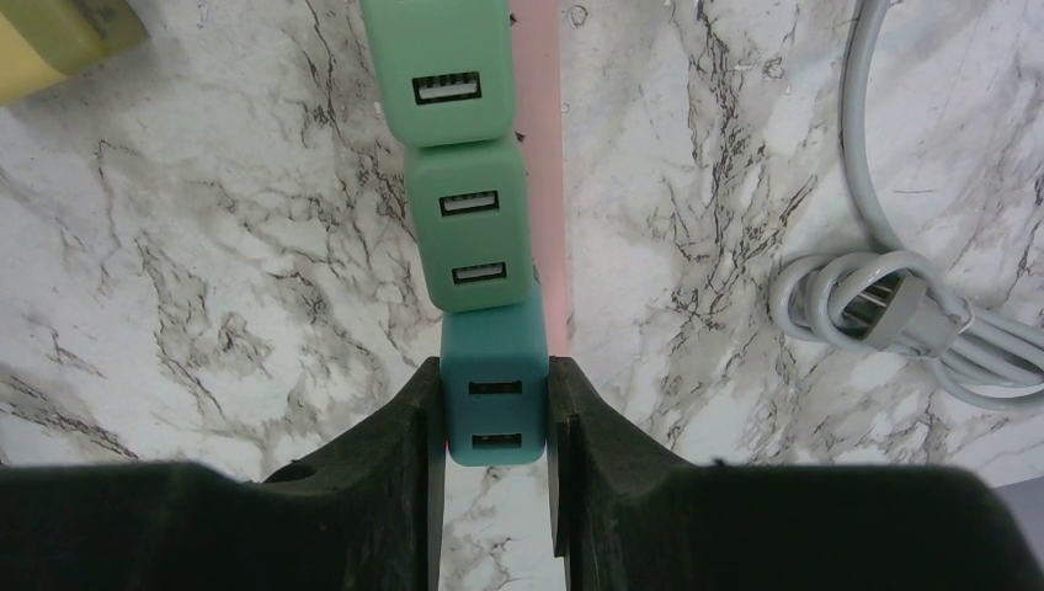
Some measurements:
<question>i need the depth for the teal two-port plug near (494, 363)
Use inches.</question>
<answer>~4.8 inches.</answer>
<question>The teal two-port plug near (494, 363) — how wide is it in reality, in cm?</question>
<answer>~2.4 centimeters.</answer>
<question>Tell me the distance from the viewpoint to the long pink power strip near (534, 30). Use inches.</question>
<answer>~5.6 inches.</answer>
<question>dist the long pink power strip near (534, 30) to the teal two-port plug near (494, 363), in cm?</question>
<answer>~8.9 centimeters.</answer>
